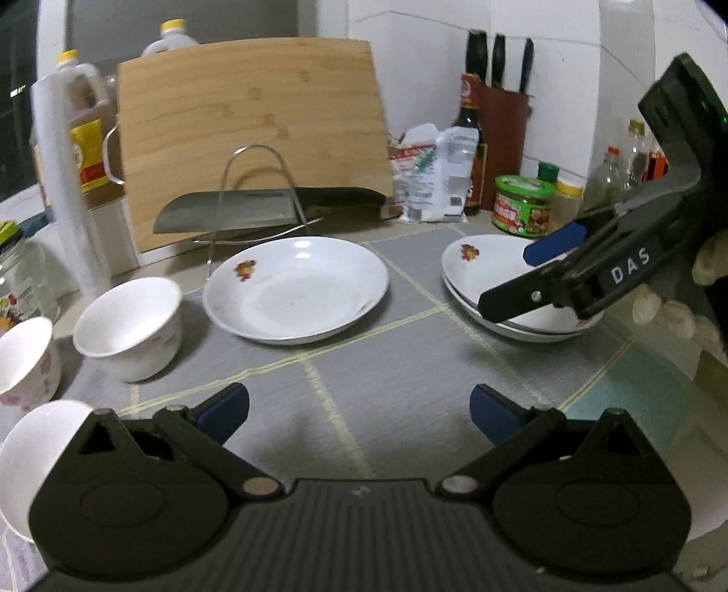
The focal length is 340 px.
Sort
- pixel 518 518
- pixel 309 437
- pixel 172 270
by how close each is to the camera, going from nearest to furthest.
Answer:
pixel 518 518
pixel 309 437
pixel 172 270

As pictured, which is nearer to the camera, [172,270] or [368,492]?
[368,492]

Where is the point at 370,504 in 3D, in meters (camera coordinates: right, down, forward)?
(0.001, 0.035, 0.052)

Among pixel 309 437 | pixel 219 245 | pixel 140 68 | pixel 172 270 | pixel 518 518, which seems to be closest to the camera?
pixel 518 518

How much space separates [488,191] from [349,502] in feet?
1.976

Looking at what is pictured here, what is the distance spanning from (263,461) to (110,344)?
0.625ft

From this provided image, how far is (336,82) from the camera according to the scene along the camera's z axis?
0.394 meters

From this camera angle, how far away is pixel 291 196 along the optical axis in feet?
1.284

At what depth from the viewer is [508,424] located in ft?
0.350

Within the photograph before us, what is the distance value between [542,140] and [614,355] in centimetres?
44.2

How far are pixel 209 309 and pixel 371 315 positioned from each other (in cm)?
14.9

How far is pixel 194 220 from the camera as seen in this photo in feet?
1.152

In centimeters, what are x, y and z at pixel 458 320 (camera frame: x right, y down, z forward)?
(9.2, 1.5, 31.7)

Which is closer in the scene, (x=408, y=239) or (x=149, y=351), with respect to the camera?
(x=149, y=351)

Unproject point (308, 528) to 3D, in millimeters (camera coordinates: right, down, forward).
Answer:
(-9, 36, 46)

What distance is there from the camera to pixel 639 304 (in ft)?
0.517

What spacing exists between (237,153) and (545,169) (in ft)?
1.582

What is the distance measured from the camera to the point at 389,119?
0.521 metres

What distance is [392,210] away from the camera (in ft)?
1.702

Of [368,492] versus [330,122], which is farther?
[330,122]

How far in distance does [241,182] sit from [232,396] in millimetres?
324

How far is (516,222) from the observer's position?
477mm

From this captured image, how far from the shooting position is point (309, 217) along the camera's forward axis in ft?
1.389
